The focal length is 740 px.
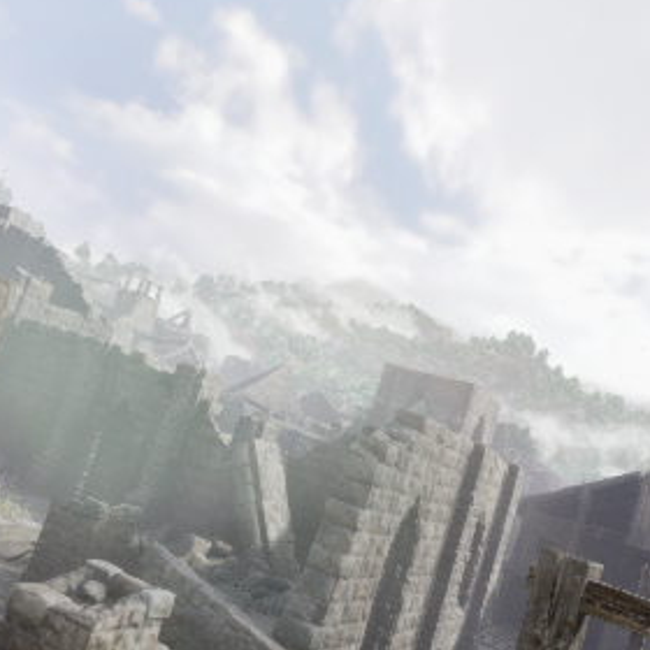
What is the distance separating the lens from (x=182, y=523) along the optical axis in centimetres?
2471

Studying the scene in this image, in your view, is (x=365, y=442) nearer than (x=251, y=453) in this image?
Yes

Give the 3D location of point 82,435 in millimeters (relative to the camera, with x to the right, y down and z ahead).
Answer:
(-9132, 4222, 27519)

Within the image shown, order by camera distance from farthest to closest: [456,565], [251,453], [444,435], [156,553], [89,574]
1. [251,453]
2. [456,565]
3. [444,435]
4. [156,553]
5. [89,574]

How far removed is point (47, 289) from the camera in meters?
31.5

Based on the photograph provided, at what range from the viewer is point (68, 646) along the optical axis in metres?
8.09

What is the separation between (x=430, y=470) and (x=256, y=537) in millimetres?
7432

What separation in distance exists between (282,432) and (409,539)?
3611 cm

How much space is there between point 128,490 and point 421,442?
13.0 metres

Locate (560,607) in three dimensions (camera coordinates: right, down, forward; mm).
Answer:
(1353, 1643, 4296)

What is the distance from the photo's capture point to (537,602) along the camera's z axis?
4.37 m

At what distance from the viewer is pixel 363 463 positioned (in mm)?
15068

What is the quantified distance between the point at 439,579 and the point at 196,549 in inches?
283

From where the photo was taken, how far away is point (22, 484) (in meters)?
27.4

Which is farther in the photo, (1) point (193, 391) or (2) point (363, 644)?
(1) point (193, 391)

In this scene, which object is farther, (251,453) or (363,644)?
(251,453)

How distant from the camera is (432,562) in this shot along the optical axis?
65.6 feet

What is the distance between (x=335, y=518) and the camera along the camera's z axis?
14.8m

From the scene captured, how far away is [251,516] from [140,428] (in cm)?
588

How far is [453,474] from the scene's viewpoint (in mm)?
20072

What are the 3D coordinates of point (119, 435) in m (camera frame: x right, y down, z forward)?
(-7.63, 4.16, 27.15)

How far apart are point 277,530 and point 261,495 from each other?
1220 mm

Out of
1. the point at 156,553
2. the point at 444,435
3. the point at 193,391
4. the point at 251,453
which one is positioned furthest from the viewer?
the point at 193,391
